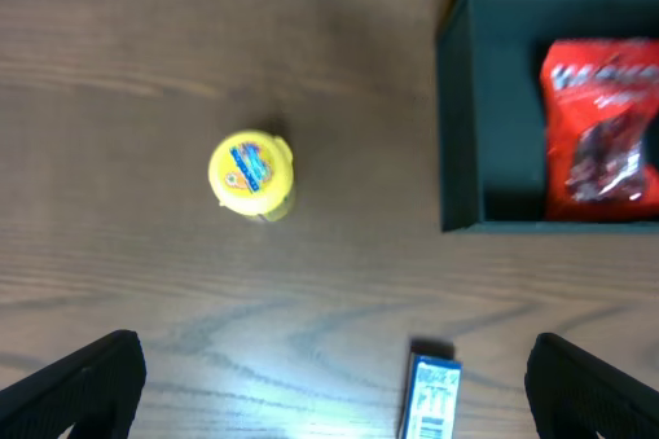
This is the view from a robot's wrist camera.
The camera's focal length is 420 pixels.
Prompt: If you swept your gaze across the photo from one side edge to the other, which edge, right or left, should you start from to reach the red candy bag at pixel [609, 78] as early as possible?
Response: right

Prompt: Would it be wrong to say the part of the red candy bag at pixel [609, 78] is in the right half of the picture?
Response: no

